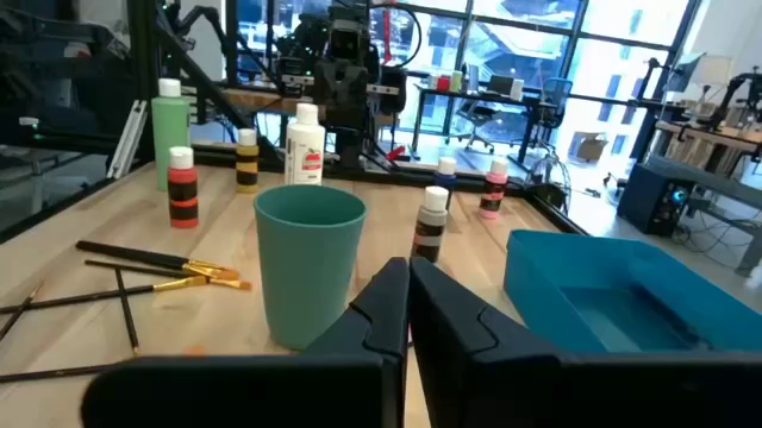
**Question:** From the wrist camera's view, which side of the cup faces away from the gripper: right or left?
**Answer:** left

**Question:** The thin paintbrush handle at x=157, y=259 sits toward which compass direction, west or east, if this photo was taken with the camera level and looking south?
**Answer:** east

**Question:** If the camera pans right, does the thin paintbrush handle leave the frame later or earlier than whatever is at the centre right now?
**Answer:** earlier

